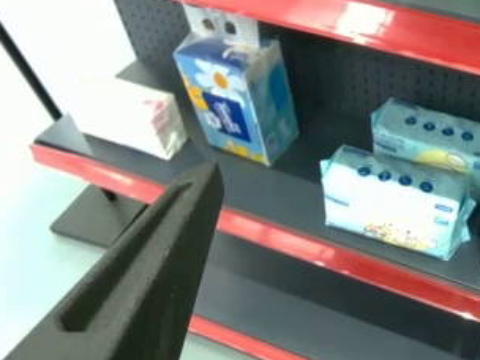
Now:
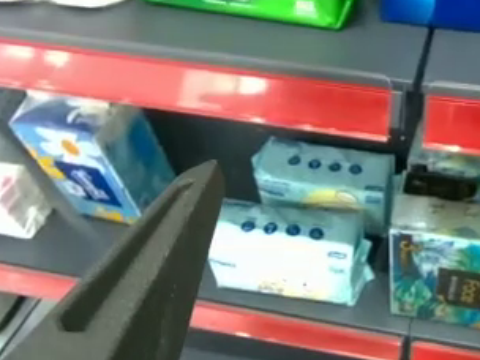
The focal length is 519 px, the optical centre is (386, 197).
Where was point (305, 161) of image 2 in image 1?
[421, 123]
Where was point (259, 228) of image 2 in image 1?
[374, 174]
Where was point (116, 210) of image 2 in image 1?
[244, 145]
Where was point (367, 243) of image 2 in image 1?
[472, 203]
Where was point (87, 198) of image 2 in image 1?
[222, 130]
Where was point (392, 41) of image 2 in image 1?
out of view
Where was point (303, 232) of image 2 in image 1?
[414, 184]
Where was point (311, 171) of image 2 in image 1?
[426, 132]
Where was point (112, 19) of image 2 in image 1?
out of view
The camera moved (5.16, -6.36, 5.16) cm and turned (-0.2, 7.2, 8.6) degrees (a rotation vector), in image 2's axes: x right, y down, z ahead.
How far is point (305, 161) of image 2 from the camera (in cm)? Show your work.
Match in image 1: (421, 123)
Lens distortion: small
Corrected for the turn = (421, 123) rotated by (0.2, -7.2, -8.6) degrees = (344, 122)
Parallax in x = 344 - 305 = 39 px
Pixels from centre = 344 - 386 = -42 px
Depth = (focal length * move right - pixels from centre * move ahead) / parallax = (519 * 5.16 - (-42) * 5.16) / 39 = (2678.04 - (-216.72)) / 39 = 2894.76 / 39 = 74.2 cm
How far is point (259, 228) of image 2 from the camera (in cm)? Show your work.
Match in image 1: (374, 174)
Lens distortion: small
Corrected for the turn = (374, 174) rotated by (0.2, -7.2, -8.6) degrees = (305, 179)
Parallax in y = 179 - 228 = -49 px
Pixels from centre = 179 - 197 = -18 px
Depth = (focal length * move down - pixels from centre * move ahead) / parallax = (519 * (-6.36) - (-18) * 5.16) / (-49) = (-3300.84 - (-92.88)) / (-49) = -3207.96 / (-49) = 65.5 cm
